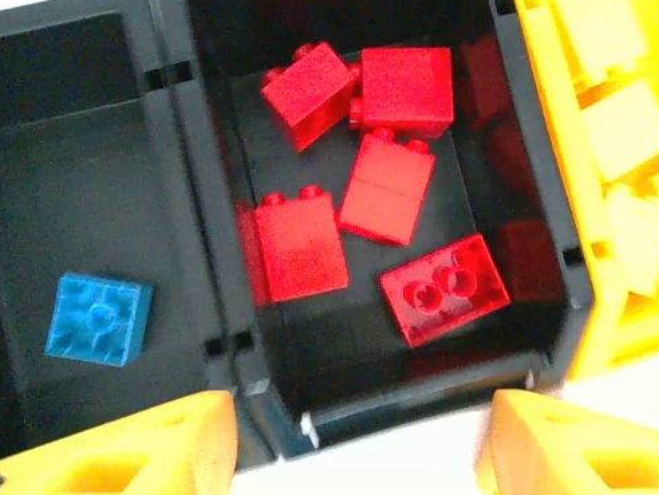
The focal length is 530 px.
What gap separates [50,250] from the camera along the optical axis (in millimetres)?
245

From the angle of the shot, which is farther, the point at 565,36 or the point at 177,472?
the point at 565,36

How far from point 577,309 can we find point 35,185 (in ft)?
0.77

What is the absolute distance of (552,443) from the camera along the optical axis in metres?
0.07

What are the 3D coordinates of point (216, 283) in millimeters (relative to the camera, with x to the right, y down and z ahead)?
(-36, 11, 171)

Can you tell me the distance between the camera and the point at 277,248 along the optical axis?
21.2 centimetres

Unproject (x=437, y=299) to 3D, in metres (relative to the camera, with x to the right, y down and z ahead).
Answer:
(0.045, 0.022, 0.219)

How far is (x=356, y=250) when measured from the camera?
0.805 ft

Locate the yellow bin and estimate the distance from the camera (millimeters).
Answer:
(555, 66), 170 millimeters

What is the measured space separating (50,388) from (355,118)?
0.594ft

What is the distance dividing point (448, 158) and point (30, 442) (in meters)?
0.23

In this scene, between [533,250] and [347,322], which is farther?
[347,322]

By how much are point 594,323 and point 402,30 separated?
15.0cm

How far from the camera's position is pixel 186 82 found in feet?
0.56

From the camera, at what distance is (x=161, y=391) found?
0.800 feet

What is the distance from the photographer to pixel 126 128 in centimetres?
24.6

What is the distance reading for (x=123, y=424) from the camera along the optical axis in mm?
79

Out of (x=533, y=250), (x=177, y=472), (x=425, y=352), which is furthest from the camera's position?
(x=425, y=352)
